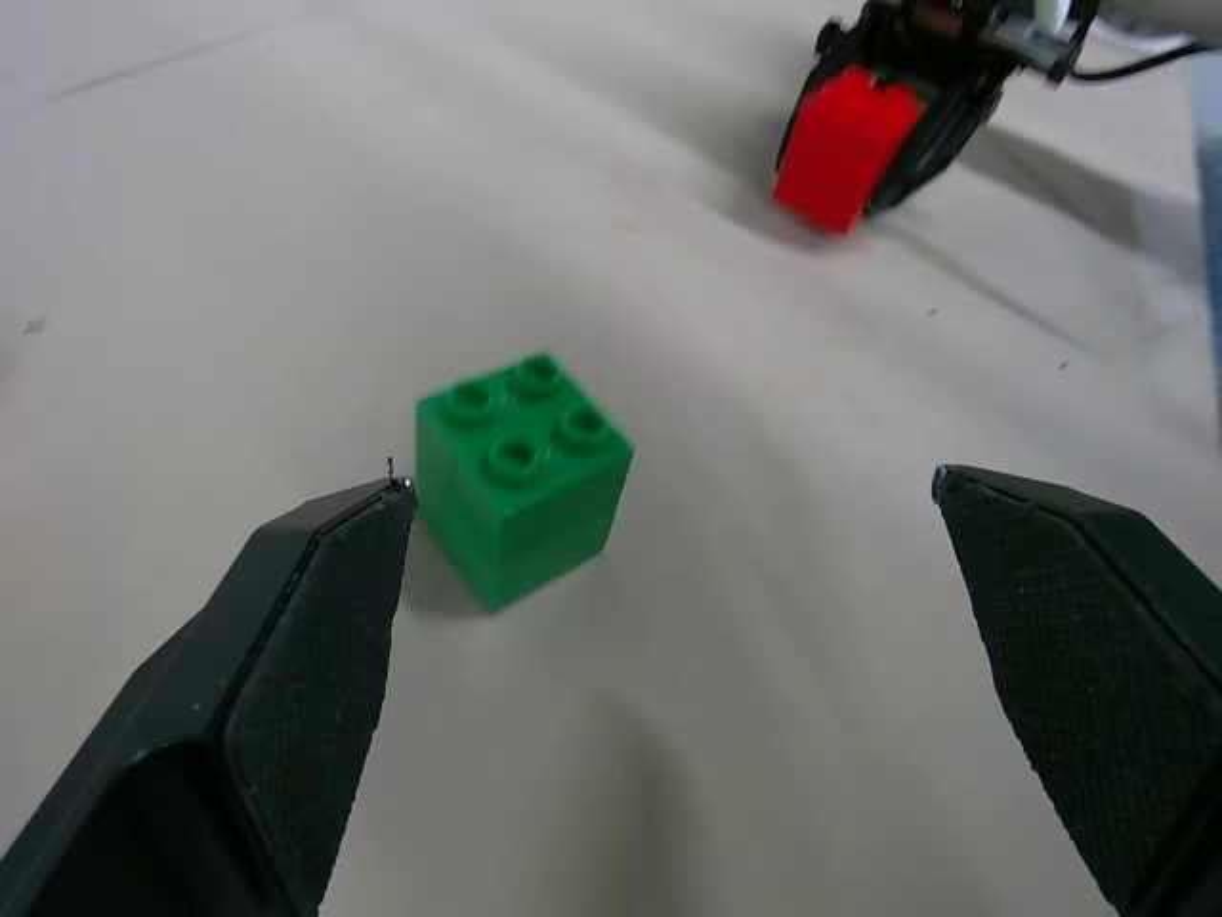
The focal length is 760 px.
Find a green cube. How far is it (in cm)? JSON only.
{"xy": [522, 474], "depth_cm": 13.2}
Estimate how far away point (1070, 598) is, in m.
0.074
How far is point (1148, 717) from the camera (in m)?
0.063
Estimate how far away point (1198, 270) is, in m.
0.321
